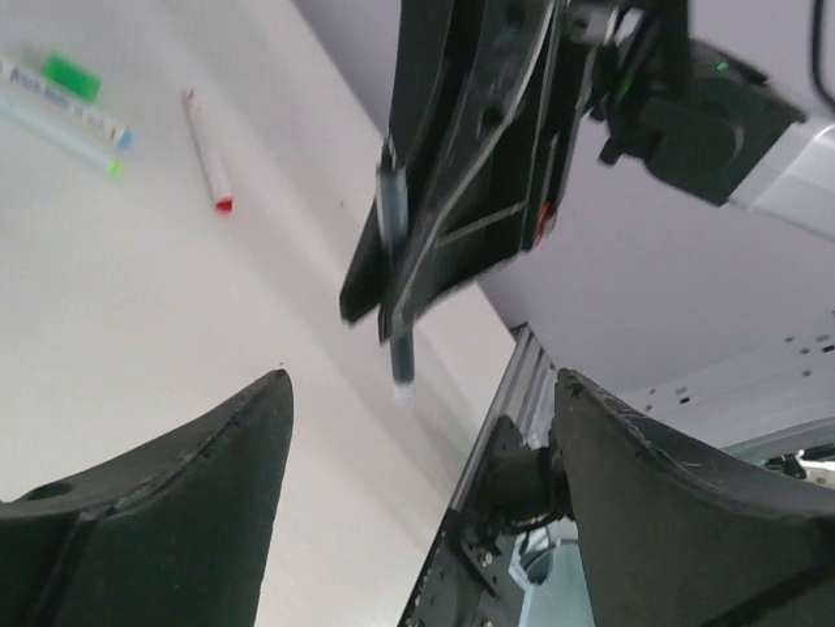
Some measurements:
What is the current distance between the fingertips and the bright green cap seen at (72, 77)?
A. 0.357 m
B. 0.185 m
A
